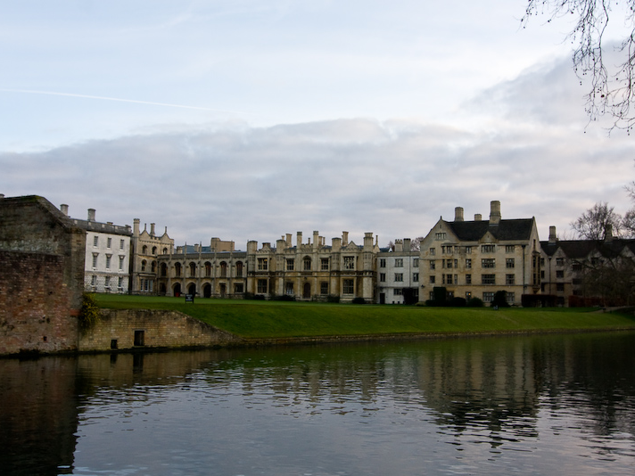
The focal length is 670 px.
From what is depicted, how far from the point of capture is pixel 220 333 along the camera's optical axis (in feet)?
122

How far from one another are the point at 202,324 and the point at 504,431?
23.3 meters

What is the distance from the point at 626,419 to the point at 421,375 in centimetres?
940

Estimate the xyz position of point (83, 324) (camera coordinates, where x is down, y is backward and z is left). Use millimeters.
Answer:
(4088, -31750, 11115)

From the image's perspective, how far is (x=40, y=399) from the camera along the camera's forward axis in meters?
18.4

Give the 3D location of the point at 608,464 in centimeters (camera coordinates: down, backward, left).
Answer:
(436, -1294, -559)

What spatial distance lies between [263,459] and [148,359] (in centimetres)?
1864

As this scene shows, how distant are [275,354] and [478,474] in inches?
867

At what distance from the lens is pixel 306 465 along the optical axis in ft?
41.1

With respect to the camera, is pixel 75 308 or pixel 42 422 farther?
pixel 75 308

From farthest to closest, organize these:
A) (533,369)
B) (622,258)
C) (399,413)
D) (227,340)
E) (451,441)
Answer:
(622,258) > (227,340) > (533,369) > (399,413) > (451,441)

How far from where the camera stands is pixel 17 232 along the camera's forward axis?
33.4 metres

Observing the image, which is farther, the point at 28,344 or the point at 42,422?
the point at 28,344

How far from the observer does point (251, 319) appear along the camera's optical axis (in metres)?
41.5

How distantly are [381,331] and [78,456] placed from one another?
36.4 meters

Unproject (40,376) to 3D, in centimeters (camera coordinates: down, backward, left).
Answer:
(483, -2325, 963)

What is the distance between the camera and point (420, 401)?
783 inches

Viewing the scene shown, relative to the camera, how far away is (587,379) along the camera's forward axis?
2614cm

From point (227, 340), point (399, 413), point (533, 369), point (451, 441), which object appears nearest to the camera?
point (451, 441)

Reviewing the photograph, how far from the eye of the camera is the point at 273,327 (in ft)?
136

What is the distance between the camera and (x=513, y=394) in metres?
21.9

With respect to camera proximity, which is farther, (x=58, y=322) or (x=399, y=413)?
(x=58, y=322)

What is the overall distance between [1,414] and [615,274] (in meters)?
66.1
